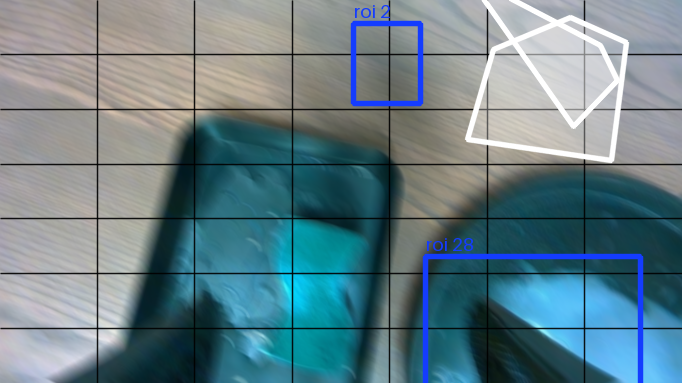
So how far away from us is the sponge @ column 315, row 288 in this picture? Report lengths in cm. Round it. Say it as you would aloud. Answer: twenty-eight centimetres
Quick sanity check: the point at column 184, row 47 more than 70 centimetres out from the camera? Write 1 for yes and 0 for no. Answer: 0
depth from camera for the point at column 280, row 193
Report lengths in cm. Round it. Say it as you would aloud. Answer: thirty-two centimetres
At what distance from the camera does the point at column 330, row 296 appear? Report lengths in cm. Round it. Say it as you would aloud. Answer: twenty-eight centimetres
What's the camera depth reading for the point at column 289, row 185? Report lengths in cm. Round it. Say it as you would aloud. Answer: thirty-two centimetres
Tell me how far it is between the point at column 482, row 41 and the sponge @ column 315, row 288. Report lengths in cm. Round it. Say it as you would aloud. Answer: thirty-one centimetres
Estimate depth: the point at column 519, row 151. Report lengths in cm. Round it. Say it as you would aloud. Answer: thirty-five centimetres
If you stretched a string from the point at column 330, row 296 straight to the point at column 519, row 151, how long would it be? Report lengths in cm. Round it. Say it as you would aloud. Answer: twenty-four centimetres
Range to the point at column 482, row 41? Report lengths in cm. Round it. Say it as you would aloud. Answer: thirty-seven centimetres
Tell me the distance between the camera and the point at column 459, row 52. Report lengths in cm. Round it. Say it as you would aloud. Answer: thirty-seven centimetres
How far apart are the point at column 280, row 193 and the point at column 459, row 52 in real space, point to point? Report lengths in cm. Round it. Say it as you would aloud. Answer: twenty-four centimetres
